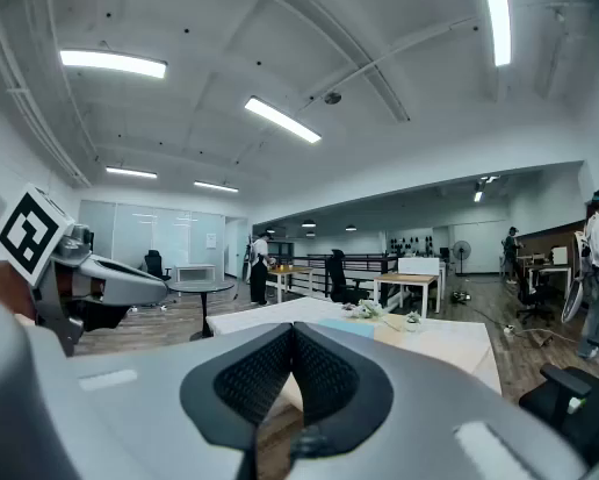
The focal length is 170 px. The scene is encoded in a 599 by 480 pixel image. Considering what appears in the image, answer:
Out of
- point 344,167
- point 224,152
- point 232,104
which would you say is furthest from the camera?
point 224,152

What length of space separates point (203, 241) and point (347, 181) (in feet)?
14.426

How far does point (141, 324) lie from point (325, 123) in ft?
15.412

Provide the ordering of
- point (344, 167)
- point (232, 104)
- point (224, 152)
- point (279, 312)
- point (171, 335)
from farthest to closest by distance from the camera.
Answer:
point (224, 152) → point (344, 167) → point (232, 104) → point (171, 335) → point (279, 312)

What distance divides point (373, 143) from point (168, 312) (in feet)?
16.112

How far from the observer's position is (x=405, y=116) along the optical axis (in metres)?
2.335

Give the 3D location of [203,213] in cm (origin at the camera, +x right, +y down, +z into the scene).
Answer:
(-297.2, -82.7, 498.7)

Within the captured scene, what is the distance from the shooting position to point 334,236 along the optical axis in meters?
6.117

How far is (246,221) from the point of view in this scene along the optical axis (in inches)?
230.36

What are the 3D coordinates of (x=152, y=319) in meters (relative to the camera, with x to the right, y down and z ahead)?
(-2.375, 1.304, 2.199)

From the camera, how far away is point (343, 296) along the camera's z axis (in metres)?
2.563

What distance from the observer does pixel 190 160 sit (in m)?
3.825

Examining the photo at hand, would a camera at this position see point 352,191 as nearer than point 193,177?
Yes

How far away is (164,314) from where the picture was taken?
2.470 m

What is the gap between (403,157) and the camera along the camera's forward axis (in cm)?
255.5

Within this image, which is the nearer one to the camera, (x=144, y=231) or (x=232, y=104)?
(x=232, y=104)

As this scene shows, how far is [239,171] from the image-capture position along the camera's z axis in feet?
15.449

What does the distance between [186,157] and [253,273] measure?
11.209 feet

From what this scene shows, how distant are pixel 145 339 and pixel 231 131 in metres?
4.022

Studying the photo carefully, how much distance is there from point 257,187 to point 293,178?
76.01 inches

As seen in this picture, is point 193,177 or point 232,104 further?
point 193,177

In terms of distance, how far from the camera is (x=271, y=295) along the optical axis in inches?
167.36

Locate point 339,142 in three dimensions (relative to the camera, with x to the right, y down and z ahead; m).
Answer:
(0.878, -2.104, 3.461)
